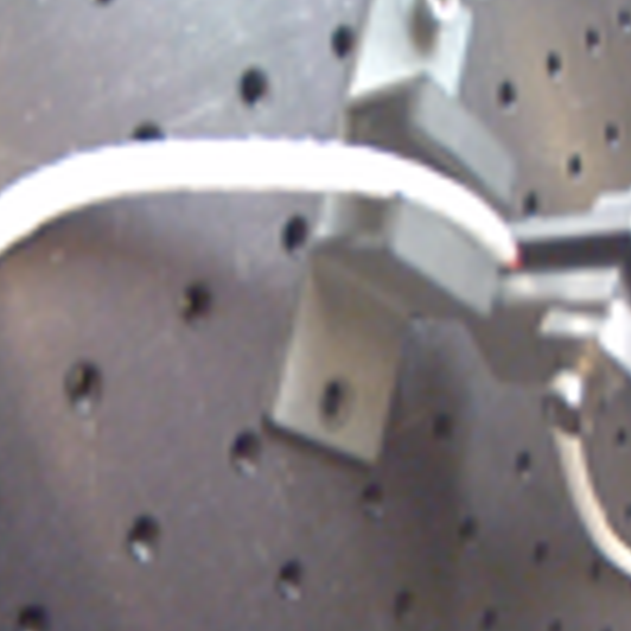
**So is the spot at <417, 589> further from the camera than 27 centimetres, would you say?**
No

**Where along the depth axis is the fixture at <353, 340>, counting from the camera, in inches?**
Around 6 inches.

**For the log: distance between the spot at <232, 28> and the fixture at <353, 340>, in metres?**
Estimated: 0.06 metres.

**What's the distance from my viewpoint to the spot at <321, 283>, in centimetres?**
I'd say 14 centimetres.

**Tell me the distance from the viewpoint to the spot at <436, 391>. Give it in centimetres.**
Around 17 centimetres.

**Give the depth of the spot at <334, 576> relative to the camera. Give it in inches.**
It's 6 inches away.

